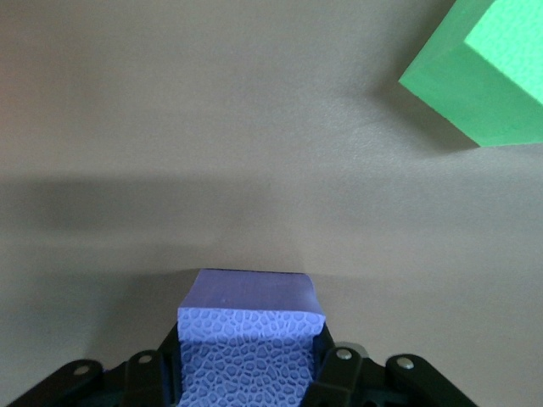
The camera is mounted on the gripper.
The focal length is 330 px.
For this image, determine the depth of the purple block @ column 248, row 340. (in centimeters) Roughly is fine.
13 centimeters
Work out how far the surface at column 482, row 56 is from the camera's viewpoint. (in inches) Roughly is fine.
5 inches
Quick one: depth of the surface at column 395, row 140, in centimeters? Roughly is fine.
18 centimeters
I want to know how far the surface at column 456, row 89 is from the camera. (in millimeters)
146 millimeters
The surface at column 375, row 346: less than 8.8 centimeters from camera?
no
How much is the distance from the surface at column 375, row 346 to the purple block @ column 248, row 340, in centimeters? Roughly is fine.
10 centimeters
